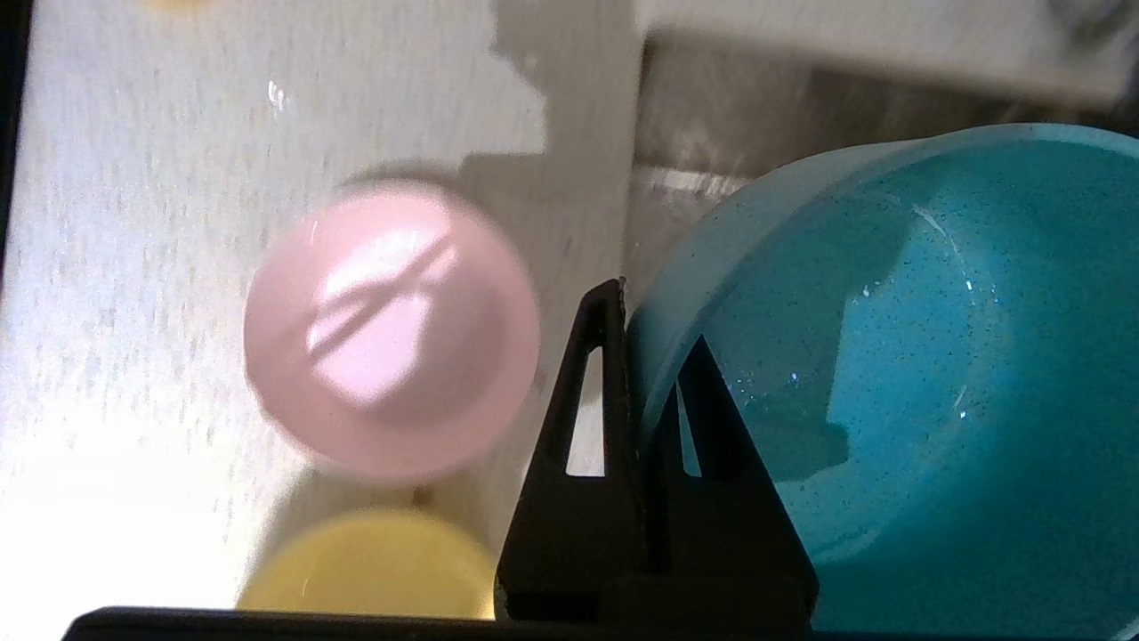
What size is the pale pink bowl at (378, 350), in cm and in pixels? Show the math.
Actual size ~ 12.3 cm
Opposite edges: (292, 436), (498, 231)
Size in pixels = sqrt((498 - 292)**2 + (436 - 231)**2) = 291 px
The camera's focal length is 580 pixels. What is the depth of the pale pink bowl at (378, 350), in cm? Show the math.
Distance from the camera = focal length * actual size / size in pixels = 580 * 12.3 / 291 = 24.5 cm
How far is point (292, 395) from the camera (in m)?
0.245
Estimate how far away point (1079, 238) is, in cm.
12.6
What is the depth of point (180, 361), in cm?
25.0
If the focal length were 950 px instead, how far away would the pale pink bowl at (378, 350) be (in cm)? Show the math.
Distance from the camera = focal length * actual size / size in pixels = 950 * 12.3 / 291 = 40.2 cm
